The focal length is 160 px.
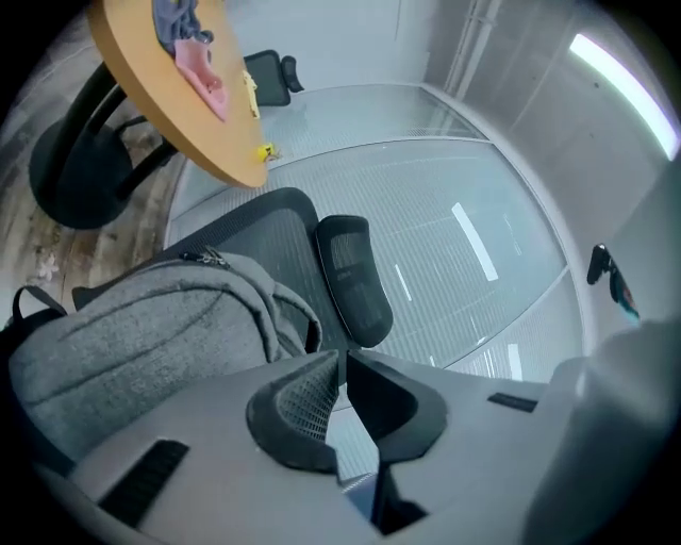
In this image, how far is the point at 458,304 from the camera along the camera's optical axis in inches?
20.30

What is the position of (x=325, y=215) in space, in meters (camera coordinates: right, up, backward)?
(-0.064, 0.224, -0.623)

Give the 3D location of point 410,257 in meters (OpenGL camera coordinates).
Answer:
(0.258, 0.053, -0.569)

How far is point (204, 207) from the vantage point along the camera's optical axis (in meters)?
0.651

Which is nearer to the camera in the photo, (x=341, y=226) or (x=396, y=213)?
(x=341, y=226)

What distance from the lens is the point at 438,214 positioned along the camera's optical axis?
613 mm

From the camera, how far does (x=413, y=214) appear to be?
61.5 centimetres

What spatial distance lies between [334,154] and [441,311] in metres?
0.863

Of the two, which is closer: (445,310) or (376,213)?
(445,310)

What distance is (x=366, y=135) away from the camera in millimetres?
761

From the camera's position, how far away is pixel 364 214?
61.9 centimetres

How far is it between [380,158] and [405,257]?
0.541 metres

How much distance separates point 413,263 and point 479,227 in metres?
0.413

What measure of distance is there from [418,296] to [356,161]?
684 millimetres

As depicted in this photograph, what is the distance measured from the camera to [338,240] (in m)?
0.361

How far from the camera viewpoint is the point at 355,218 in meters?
0.342

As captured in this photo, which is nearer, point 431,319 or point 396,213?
point 431,319

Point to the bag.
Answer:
[150,341]
